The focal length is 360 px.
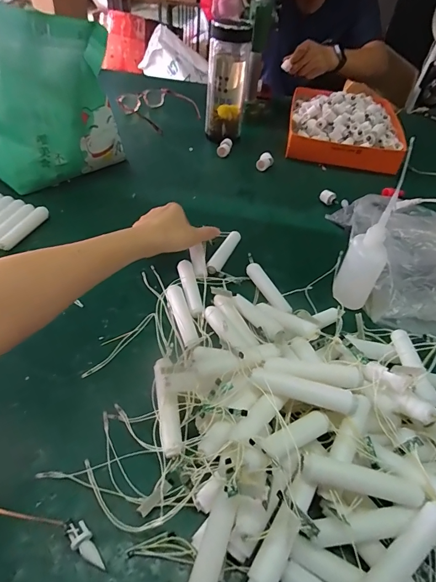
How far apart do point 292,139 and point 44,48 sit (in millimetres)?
463

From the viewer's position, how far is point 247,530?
0.823 feet

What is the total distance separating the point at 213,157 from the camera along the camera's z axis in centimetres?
74.3

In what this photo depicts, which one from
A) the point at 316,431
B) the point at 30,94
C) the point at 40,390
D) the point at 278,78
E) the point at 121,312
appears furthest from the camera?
the point at 278,78

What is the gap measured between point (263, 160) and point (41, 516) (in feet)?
2.121

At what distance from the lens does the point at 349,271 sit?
0.435m

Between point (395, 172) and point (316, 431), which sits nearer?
point (316, 431)

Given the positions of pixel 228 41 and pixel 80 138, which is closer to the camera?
pixel 80 138

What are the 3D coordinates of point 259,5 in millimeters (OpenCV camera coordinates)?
(79, -541, 691)

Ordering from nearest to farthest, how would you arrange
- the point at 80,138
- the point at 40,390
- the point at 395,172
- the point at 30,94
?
the point at 40,390
the point at 30,94
the point at 80,138
the point at 395,172

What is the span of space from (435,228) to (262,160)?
0.339 metres

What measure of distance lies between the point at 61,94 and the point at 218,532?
0.563m

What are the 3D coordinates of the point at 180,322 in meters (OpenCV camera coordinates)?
(-0.044, 0.037, 0.429)

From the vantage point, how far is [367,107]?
0.767 metres

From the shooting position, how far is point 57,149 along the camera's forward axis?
0.574 m

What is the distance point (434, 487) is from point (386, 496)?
3.5cm

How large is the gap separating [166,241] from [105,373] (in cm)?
15.8

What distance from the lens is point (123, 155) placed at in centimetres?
69.4

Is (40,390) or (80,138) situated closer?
(40,390)

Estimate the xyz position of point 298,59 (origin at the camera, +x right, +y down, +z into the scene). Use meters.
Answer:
(0.187, -0.534, 0.843)

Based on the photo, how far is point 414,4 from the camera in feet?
6.891

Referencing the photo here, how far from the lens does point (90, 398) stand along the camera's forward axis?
0.357 metres

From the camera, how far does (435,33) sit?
6.070 feet
